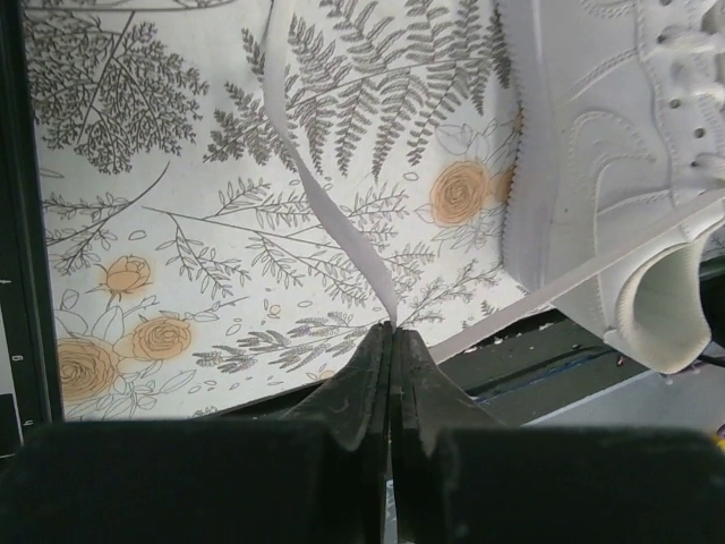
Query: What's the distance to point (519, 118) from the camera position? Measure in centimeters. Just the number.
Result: 26.6
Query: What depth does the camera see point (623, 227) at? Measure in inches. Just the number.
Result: 8.8
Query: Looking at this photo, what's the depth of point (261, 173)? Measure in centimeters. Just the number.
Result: 22.5
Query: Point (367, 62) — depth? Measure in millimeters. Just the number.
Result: 217
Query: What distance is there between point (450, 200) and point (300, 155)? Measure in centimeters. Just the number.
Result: 9.4
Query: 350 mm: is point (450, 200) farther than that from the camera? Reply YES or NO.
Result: NO
